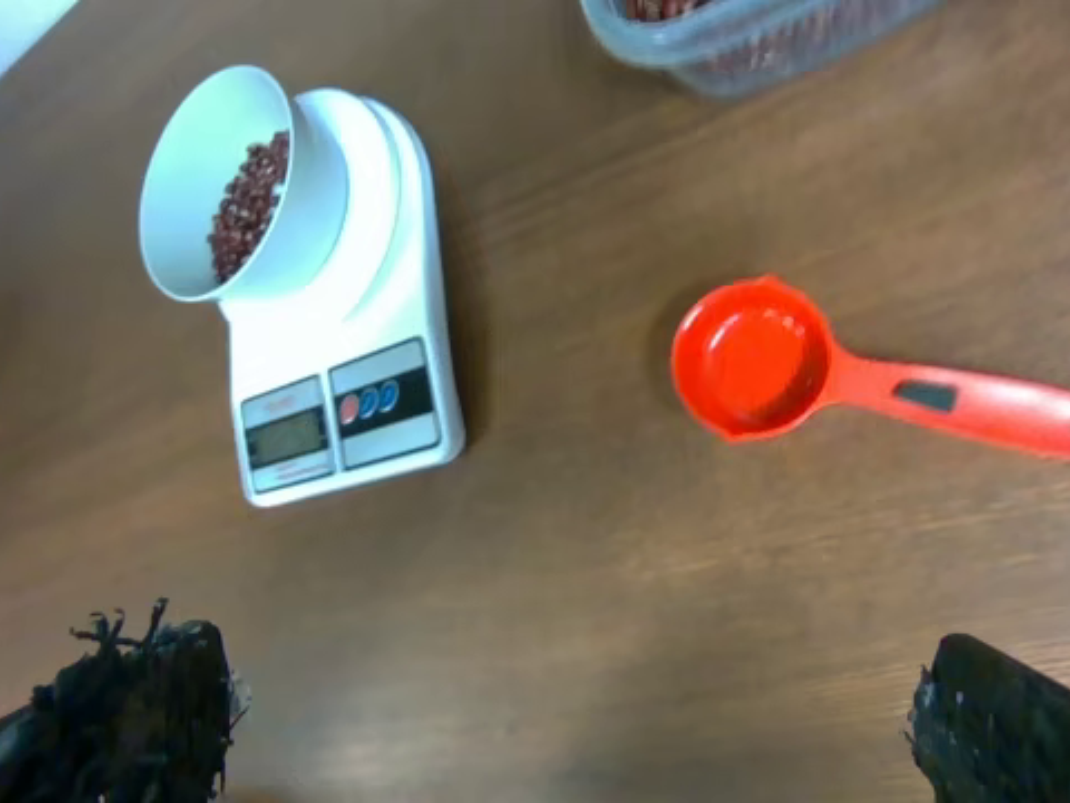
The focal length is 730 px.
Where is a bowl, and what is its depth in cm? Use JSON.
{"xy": [237, 110], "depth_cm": 38.4}
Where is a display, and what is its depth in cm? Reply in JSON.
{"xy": [286, 438], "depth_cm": 40.2}
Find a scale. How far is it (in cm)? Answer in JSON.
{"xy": [339, 353], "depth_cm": 38.4}
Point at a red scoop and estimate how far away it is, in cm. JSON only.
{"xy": [761, 366], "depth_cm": 28.3}
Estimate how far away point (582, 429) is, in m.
0.33
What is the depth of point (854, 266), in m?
0.28
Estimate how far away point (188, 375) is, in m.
0.49
